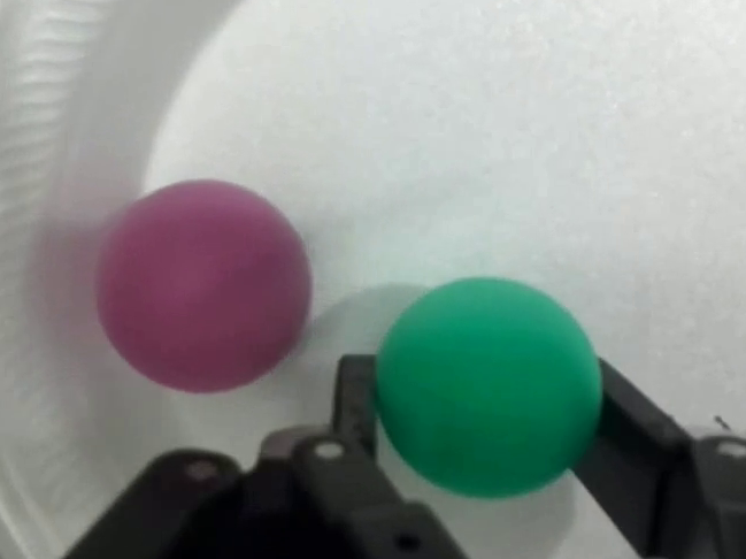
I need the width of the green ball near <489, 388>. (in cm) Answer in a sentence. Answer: The breadth of the green ball near <489, 388> is about 3.9cm.
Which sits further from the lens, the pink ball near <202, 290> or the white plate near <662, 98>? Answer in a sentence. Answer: In terms of distance to the camera, between the white plate near <662, 98> and the pink ball near <202, 290> the larger belongs to the white plate.
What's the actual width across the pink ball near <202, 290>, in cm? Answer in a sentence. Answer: A grasp on the pink ball near <202, 290> requires a jaw opening of about 4.0cm.
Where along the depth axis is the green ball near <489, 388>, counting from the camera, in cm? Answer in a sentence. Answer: The green ball near <489, 388> is at a depth of 14.0cm.
